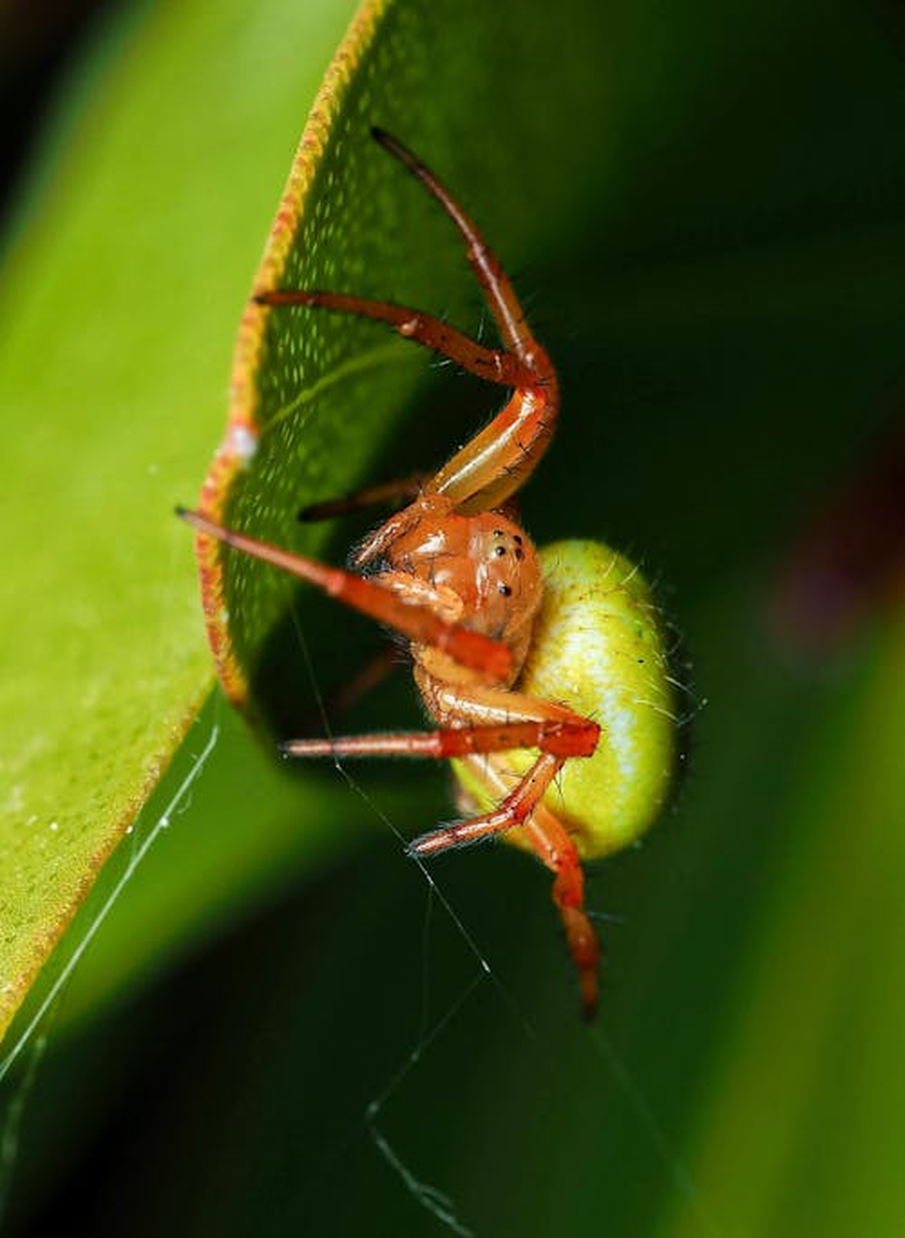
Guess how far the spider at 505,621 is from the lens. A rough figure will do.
3 cm, roughly.
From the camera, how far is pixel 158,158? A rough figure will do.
Depth: 3 cm.
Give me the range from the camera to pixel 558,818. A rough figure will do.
The depth is 3 cm.
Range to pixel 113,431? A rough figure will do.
It's about 3 cm away.
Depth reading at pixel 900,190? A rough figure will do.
Roughly 3 cm.
